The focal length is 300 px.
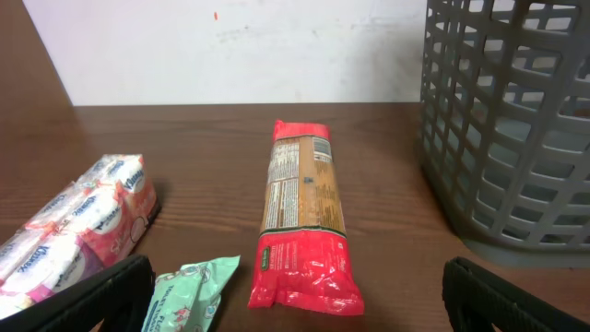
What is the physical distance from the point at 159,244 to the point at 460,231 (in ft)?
1.03

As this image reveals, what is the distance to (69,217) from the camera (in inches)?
10.02

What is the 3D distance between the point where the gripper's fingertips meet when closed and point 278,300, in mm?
174

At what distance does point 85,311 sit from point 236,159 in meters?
0.39

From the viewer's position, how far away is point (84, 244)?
24.2 cm

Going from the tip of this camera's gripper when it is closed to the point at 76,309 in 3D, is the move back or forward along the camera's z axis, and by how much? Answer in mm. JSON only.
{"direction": "back", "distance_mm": 29}

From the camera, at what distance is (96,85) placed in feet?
2.04

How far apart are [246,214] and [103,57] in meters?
0.48

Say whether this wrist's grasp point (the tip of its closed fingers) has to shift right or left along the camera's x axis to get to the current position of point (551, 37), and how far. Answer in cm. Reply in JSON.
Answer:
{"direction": "right", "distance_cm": 13.6}

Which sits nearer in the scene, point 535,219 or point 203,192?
point 535,219

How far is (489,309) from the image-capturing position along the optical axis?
0.07 meters

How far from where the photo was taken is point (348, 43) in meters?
0.55

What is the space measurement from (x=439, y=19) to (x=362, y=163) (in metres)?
0.20

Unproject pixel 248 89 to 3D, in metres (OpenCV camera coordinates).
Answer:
(-0.099, -0.156, 0.611)

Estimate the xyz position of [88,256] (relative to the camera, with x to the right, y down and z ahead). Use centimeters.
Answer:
(-17.3, 7.5, 24.7)

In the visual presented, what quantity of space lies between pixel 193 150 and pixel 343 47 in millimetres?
327

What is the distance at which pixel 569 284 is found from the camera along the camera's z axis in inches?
10.21

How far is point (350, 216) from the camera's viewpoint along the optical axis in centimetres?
34.2

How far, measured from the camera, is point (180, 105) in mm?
635

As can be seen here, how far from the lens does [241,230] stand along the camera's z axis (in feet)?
1.08

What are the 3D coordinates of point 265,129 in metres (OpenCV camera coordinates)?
(-0.055, -0.065, 0.528)

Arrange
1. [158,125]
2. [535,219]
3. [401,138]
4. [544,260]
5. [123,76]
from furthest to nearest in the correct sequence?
1. [123,76]
2. [158,125]
3. [401,138]
4. [544,260]
5. [535,219]

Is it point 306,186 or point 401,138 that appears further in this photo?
point 401,138

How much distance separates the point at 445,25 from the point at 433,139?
0.12 metres

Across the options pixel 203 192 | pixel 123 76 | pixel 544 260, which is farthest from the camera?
pixel 123 76

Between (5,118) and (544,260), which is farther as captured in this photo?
(5,118)

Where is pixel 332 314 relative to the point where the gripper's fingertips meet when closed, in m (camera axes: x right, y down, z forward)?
(0.029, 0.086, 0.146)
